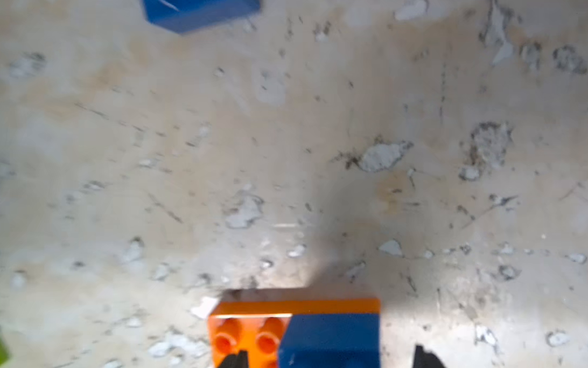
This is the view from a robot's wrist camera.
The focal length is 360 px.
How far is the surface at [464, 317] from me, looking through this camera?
Approximately 12.9 cm
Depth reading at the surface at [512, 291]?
Approximately 12.4 cm
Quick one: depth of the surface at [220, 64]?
Approximately 13.0 cm
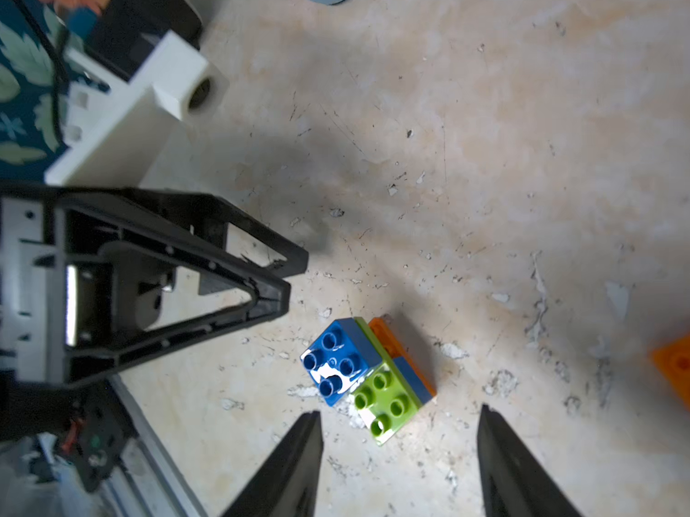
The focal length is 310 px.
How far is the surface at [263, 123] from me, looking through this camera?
Approximately 32.9 cm
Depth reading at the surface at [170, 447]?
Approximately 32.2 cm
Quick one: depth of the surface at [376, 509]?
Approximately 20.6 cm
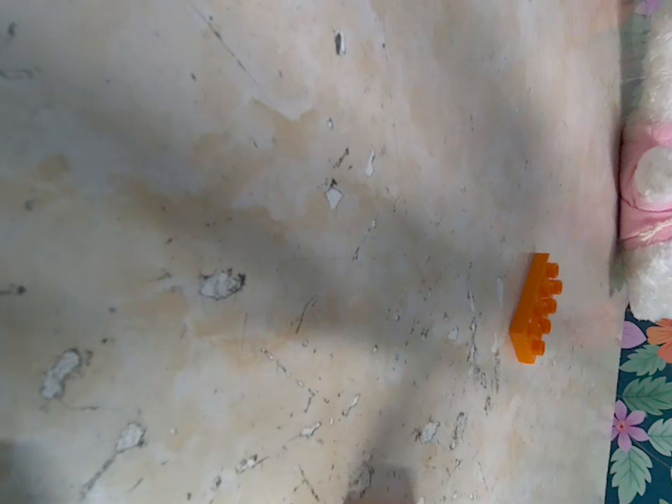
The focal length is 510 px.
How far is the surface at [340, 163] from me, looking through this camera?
Approximately 17.3 cm
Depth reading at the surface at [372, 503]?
Approximately 19.4 cm
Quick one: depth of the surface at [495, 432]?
Approximately 29.9 cm
